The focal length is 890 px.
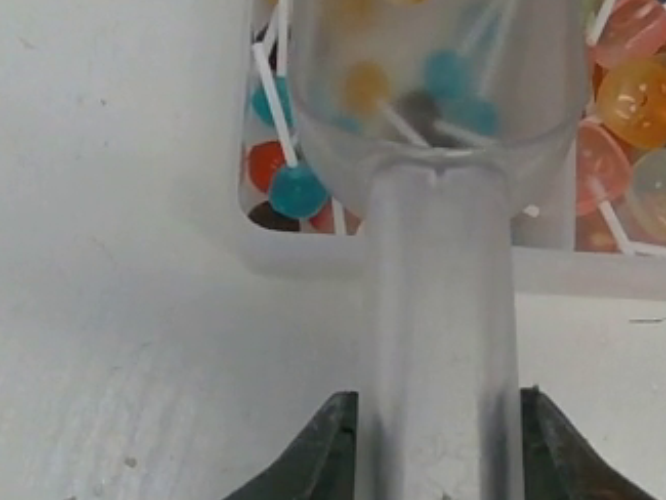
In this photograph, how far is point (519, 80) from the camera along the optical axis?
16.5 cm

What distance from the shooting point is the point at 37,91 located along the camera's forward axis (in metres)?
0.241

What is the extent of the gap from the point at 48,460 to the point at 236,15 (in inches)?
4.94

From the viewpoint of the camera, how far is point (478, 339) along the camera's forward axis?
0.133 metres

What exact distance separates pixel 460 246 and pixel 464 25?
5.1cm

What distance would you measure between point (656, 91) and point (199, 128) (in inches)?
4.71

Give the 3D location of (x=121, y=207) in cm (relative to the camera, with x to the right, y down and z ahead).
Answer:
(-5.3, -1.0, 23.7)

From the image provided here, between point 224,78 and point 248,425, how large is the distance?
9.2 centimetres

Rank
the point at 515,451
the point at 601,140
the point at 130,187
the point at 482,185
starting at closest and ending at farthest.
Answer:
the point at 515,451
the point at 482,185
the point at 601,140
the point at 130,187

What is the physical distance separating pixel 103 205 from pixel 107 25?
0.048m

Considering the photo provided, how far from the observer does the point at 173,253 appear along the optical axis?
23.6cm

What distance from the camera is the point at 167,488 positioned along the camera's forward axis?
0.225 m

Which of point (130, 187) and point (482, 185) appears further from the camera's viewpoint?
point (130, 187)

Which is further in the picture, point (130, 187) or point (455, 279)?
point (130, 187)

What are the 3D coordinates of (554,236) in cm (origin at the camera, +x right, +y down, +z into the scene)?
(4.9, -0.3, 19.0)

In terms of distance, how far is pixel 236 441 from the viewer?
0.750ft

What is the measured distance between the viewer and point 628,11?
0.225 meters

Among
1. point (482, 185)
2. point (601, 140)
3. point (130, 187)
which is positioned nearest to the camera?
point (482, 185)

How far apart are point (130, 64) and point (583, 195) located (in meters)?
0.123

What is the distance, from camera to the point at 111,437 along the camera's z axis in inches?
8.93

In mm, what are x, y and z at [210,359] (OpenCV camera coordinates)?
(-31, 28, 232)

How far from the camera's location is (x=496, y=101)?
0.529ft

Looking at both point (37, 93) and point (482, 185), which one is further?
point (37, 93)
